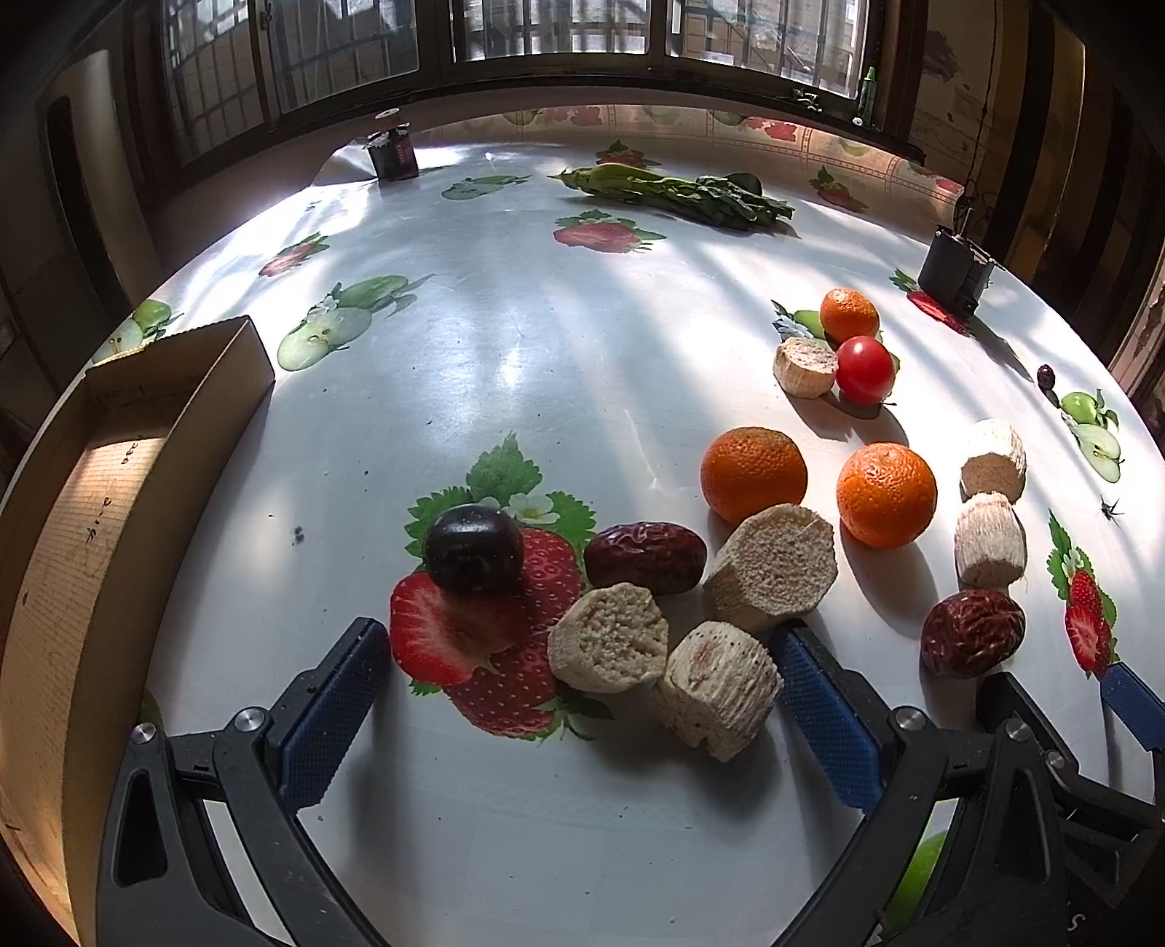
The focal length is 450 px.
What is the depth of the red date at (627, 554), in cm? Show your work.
Real size ≈ 3.1 cm
Edges: (584, 548), (705, 565)
Size in the image = sqrt((705 - 584)^2 + (565 - 548)^2) = 122 px
Depth = focal length * real size / size in the image = 450 * 3.1 / 122 = 11.4 cm
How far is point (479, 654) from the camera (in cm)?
11.0
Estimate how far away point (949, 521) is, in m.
0.13
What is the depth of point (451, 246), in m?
0.26
